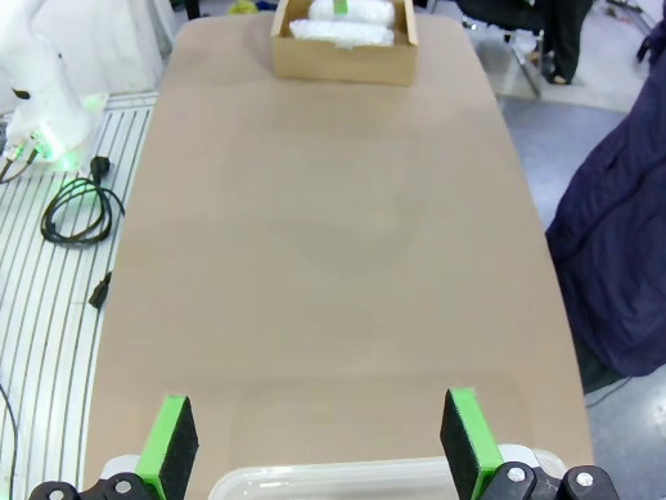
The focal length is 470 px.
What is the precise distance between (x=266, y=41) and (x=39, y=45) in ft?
1.429

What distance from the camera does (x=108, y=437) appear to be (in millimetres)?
464

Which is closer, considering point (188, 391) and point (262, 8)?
point (188, 391)

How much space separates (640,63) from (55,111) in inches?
135.88

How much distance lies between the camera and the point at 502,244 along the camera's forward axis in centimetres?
61.9

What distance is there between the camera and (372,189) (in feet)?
2.167

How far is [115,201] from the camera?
79.9cm

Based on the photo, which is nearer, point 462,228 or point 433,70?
point 462,228

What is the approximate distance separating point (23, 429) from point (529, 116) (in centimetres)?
235.6

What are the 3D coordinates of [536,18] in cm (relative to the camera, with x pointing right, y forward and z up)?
(100.8, 197.1, 114.4)

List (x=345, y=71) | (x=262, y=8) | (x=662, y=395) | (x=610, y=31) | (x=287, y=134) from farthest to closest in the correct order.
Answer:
(x=610, y=31) > (x=262, y=8) > (x=662, y=395) > (x=345, y=71) > (x=287, y=134)

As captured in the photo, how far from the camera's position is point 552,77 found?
233.4 cm

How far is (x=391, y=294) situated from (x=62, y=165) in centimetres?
71.9

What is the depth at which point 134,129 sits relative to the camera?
0.909 metres

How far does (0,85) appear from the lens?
1718 mm

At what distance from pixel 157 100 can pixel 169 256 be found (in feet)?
1.085

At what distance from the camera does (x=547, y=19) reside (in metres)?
2.196

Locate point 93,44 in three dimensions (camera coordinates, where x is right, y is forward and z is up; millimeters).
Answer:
(-1036, 1736, 917)

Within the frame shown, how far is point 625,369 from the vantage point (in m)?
0.653

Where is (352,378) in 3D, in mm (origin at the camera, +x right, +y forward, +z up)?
(23, 516, -145)

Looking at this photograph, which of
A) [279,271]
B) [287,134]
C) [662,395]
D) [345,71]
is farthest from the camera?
[662,395]

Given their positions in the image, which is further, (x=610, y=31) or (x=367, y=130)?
(x=610, y=31)

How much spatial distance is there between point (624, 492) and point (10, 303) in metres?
1.826
